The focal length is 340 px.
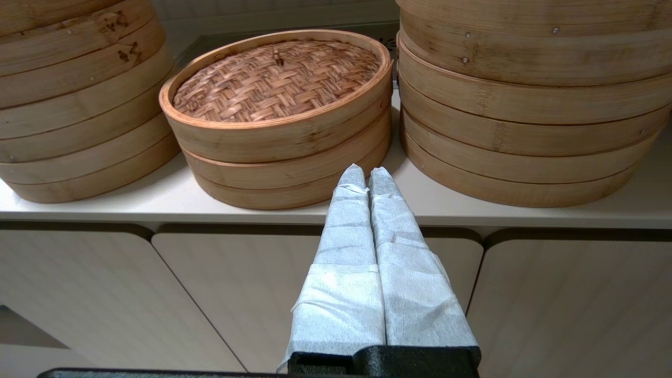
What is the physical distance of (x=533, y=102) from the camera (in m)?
0.28

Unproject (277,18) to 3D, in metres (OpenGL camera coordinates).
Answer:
(-0.153, 0.455, -0.869)

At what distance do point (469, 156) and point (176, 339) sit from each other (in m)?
0.67

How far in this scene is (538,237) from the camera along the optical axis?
0.36 m

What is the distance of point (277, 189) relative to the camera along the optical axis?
37.1 centimetres

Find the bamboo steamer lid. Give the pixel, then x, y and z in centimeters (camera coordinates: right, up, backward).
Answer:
(275, 79), at (-6.9, 13.1, -38.3)

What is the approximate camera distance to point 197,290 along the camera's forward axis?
0.53m

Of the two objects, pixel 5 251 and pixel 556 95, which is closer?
pixel 556 95

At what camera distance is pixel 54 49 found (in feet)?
1.13

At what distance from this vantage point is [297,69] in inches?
15.44

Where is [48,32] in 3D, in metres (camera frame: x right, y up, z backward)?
(-0.287, 0.162, -0.335)

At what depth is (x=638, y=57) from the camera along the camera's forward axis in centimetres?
24.1

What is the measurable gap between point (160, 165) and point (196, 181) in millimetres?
78

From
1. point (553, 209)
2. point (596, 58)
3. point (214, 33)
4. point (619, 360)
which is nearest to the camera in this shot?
point (596, 58)

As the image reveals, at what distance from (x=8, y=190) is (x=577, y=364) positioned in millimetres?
901

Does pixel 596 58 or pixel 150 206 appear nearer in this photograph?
pixel 596 58

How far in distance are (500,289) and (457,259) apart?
8.2 cm

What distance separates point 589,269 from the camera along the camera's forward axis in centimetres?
37.5
